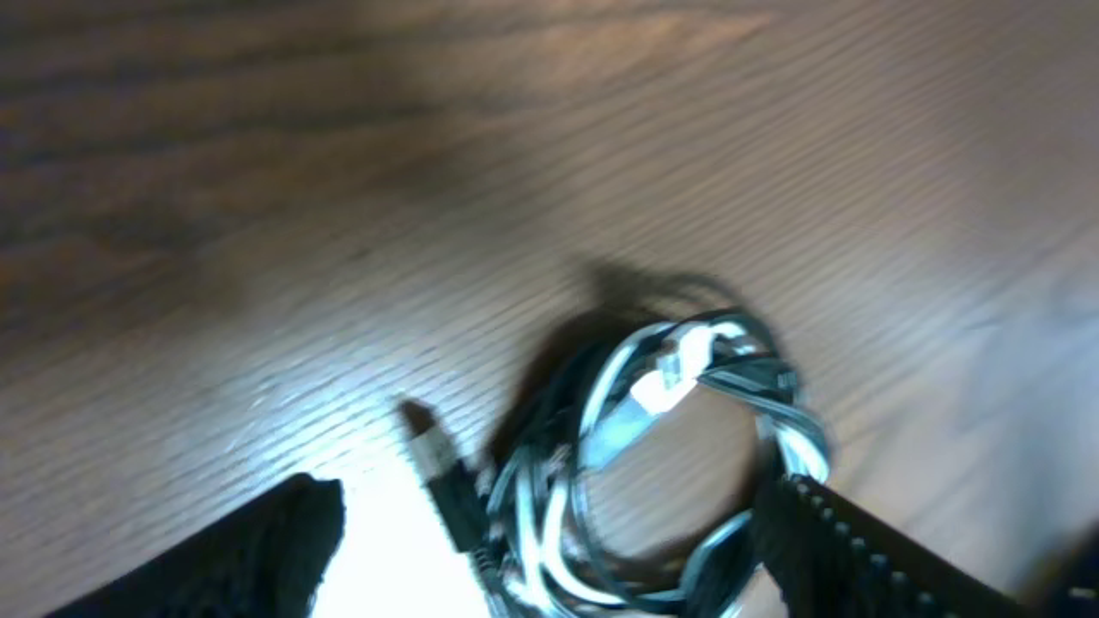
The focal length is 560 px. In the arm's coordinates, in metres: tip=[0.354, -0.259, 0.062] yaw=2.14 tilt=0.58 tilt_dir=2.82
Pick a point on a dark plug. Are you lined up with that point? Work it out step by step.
Dark plug: at (437, 467)
Where the gripper would land: (437, 405)
Offset right in the image ≈ 0.000 m
Offset up in the image ≈ -0.018 m
Image right, in the arm's axes = (cos(yaw), sin(yaw)) = (cos(2.14), sin(2.14)) = (-0.539, 0.842)
Image up, in the arm's axes = (-sin(yaw), cos(yaw)) = (-0.842, -0.539)
Move = offset right × image right + offset up × image up = 0.000 × (-0.539, 0.842) + (-0.018) × (-0.842, -0.539) = (0.015, 0.010) m
Target = tip + move = (0.354, -0.259) + (0.015, 0.010) = (0.369, -0.249) m
Distance to move = √(0.015² + 0.010²) = 0.018 m
Lined up (within 0.02 m)? 0.018 < 0.02, so yes
